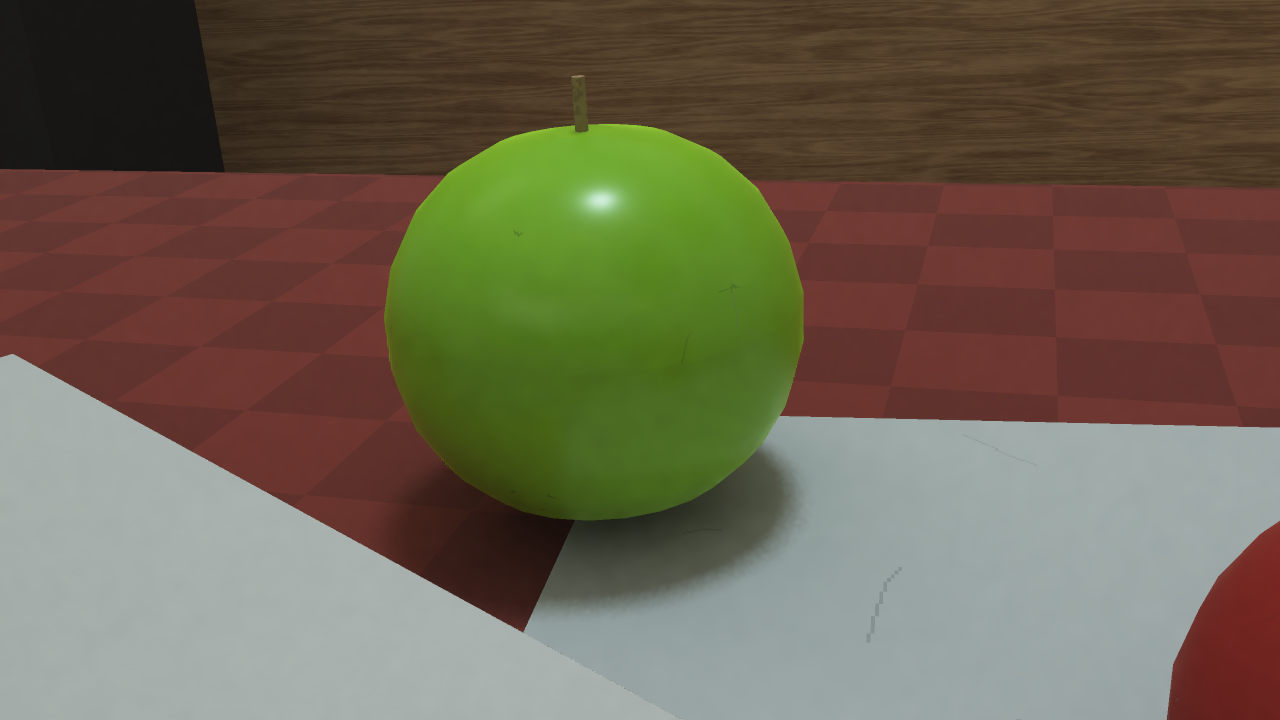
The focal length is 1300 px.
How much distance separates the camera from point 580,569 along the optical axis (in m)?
0.243

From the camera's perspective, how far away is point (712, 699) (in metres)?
0.205

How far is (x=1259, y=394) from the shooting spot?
304 mm

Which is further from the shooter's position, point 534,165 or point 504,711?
point 534,165

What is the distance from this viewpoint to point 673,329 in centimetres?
22.1

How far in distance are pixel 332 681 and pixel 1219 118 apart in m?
2.894

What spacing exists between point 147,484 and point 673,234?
0.318 ft

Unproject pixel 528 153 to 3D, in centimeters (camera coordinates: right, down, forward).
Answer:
(-2.0, -3.8, 23.7)

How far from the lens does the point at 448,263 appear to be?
8.97 inches

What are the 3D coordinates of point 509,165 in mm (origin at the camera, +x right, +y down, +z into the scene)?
(-24, -35, 234)

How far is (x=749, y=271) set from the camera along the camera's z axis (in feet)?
0.755

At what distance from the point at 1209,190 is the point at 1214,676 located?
377 mm

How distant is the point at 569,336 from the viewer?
218mm

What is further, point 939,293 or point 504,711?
point 939,293

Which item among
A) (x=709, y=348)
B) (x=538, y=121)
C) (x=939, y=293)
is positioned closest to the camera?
(x=709, y=348)

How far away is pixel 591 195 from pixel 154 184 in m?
0.406

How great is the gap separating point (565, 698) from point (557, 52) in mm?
2802

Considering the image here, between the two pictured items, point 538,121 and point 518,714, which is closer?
point 518,714

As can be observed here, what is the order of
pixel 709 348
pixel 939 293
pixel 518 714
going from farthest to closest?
pixel 939 293 > pixel 709 348 > pixel 518 714

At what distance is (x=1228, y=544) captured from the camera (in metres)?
0.239

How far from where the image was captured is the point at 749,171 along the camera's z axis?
2868 millimetres

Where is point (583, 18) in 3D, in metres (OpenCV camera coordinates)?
(-0.121, -0.734, 2.793)

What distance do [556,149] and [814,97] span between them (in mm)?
2635
